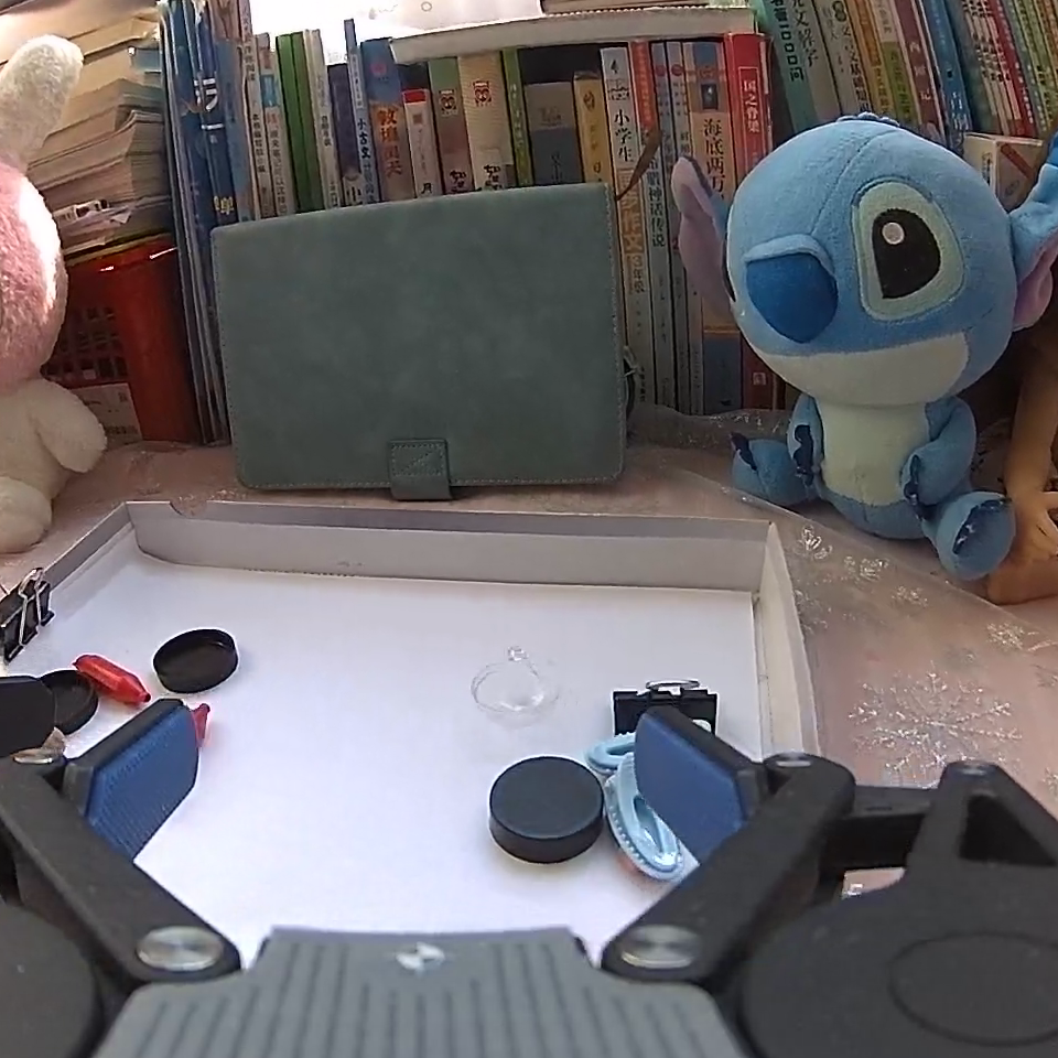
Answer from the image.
**Does the black puck measure less than 20 millimetres from side to side?**
No.

**Estimate the camera's range to the black puck.**
About 222 millimetres.

**Guess how far the blue plush is from the lens.**
About 275 millimetres.

**What's the as-the-crow-flies distance from the black puck at (544, 810) to the blue plush at (875, 309)?**
About 220 millimetres.

